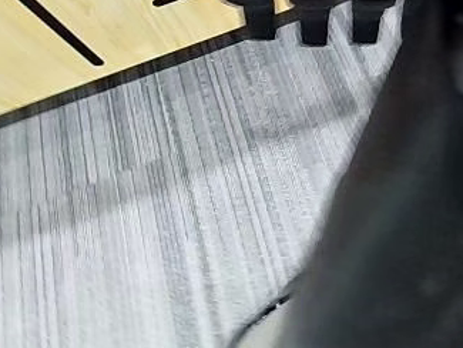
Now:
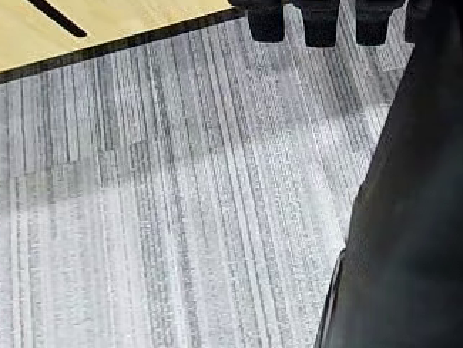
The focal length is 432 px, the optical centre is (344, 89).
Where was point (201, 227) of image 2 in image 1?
[218, 232]
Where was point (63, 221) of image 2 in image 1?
[85, 240]
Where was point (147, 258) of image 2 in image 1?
[168, 266]
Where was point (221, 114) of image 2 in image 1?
[229, 128]
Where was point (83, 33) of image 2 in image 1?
[100, 61]
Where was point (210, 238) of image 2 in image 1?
[226, 242]
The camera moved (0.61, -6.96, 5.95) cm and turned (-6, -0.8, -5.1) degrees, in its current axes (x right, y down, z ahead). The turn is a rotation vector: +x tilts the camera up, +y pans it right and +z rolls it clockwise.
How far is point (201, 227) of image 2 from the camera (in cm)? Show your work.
Same point in image 1: (218, 232)
Lens distortion: small
Without the rotation = (218, 232) rotated by (6, 0.8, 5.1) degrees = (218, 172)
Parallax in y = 172 − 227 = -55 px
Pixels from centre = 172 − 89 = 83 px
Depth = (focal length × move down − pixels from centre × move ahead) ÷ parallax = (432 × (-6.96) − 83 × 5.95) ÷ (-55) = (-3006.72 − 493.85) ÷ (-55) = -3500.57 ÷ (-55) = 63.6 cm
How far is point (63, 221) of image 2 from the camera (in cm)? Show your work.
Same point in image 1: (85, 240)
Lens distortion: small
Without the rotation = (85, 240) rotated by (6, 0.8, 5.1) degrees = (90, 168)
Parallax in y = 168 − 221 = -53 px
Pixels from centre = 168 − 89 = 79 px
Depth = (focal length × move down − pixels from centre × move ahead) ÷ parallax = (432 × (-6.96) − 79 × 5.95) ÷ (-53) = (-3006.72 − 470.05) ÷ (-53) = -3476.77 ÷ (-53) = 65.6 cm
